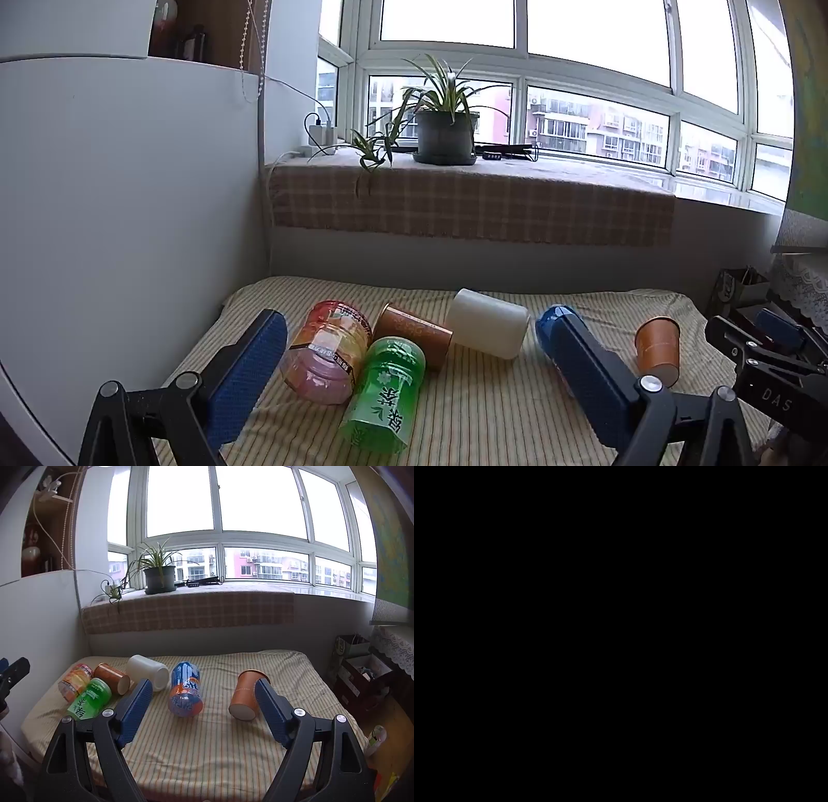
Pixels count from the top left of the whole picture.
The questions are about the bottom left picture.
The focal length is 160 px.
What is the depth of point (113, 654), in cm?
62.9
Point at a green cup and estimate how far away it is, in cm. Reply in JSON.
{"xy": [91, 698], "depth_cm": 25.1}
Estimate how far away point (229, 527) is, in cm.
108.2
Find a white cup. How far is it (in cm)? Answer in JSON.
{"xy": [149, 673], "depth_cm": 32.6}
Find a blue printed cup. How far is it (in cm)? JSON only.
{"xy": [185, 693], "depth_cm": 25.9}
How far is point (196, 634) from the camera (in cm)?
58.6
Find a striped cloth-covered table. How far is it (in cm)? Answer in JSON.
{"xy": [207, 745], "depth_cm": 21.7}
